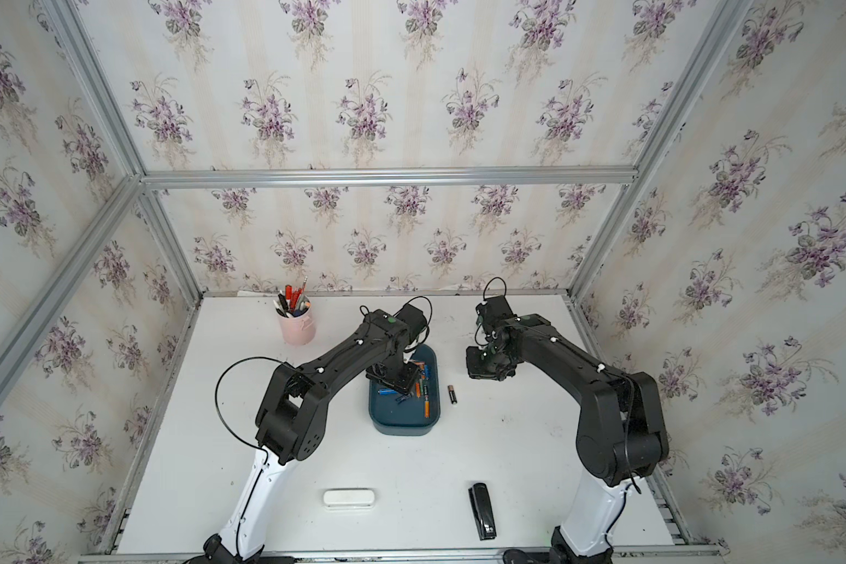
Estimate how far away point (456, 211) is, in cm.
107.9
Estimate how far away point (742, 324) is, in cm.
75.4
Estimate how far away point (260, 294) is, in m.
1.254
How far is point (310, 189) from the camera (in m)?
1.021
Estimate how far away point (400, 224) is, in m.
1.103
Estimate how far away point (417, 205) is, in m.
1.063
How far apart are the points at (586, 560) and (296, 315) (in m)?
0.782
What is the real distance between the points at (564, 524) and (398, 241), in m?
0.788
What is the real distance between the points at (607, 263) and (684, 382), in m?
0.398
